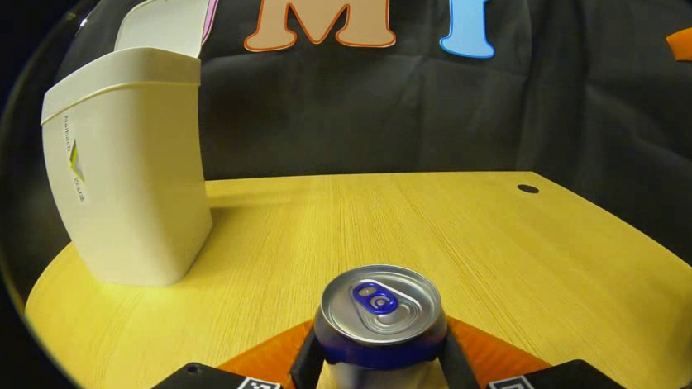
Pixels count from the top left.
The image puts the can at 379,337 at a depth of 9 cm.
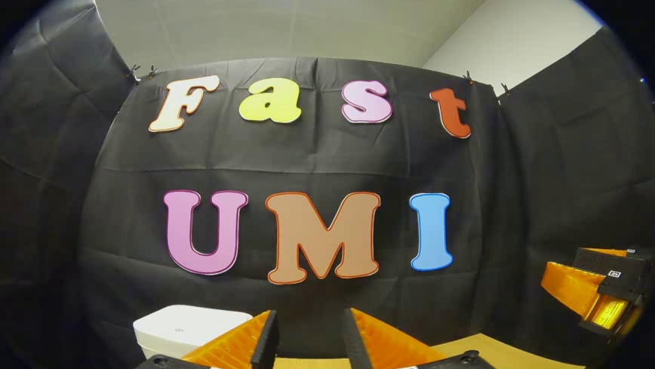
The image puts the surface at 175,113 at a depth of 75 cm.
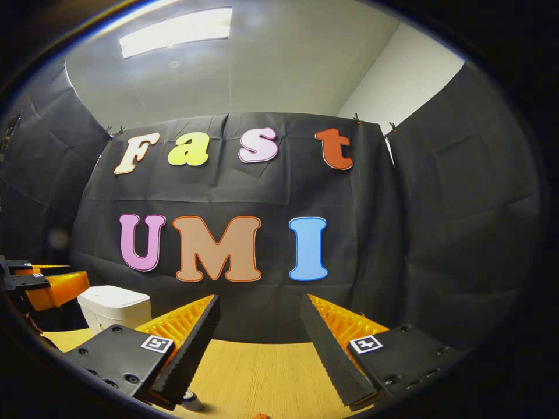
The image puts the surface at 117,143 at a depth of 98 cm.
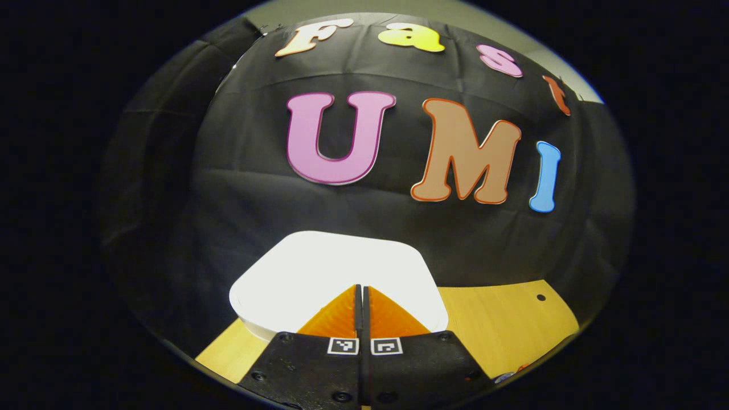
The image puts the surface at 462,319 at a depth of 34 cm.
